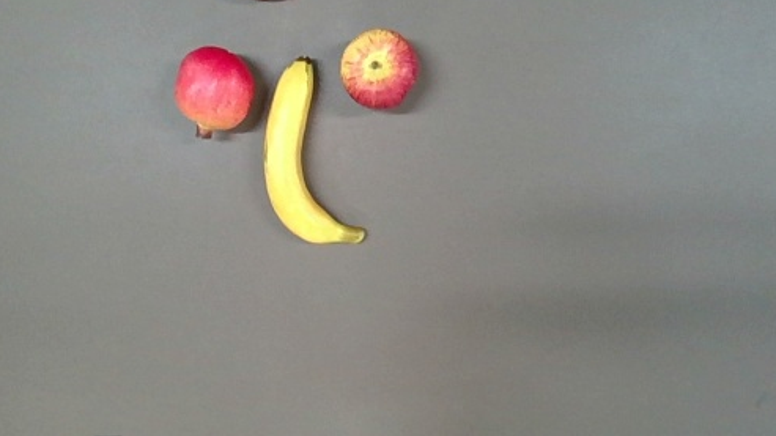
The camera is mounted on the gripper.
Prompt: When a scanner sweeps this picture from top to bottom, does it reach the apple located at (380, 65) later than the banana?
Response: No

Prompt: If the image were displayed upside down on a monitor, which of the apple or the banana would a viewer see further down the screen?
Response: The apple

